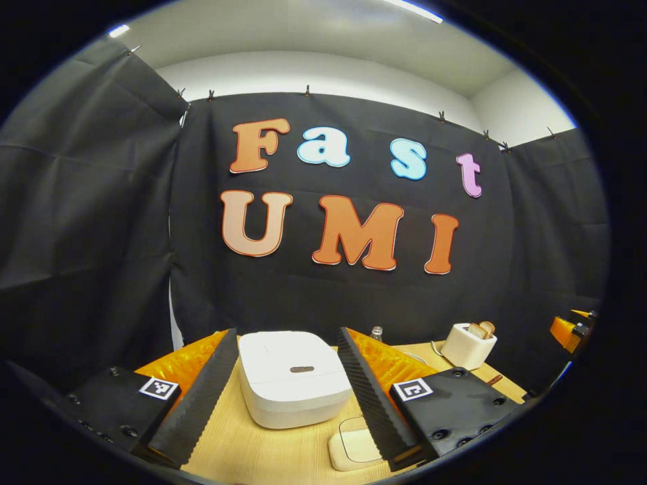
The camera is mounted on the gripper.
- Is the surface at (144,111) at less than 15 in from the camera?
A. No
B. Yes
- A
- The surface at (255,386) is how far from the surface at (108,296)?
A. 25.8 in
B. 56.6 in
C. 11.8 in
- A
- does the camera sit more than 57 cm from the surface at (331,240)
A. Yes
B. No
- A
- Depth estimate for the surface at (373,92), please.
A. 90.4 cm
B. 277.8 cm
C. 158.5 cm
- A
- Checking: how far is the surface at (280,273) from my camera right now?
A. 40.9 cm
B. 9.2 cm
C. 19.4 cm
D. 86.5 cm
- D
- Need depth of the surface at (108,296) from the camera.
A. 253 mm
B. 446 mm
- B
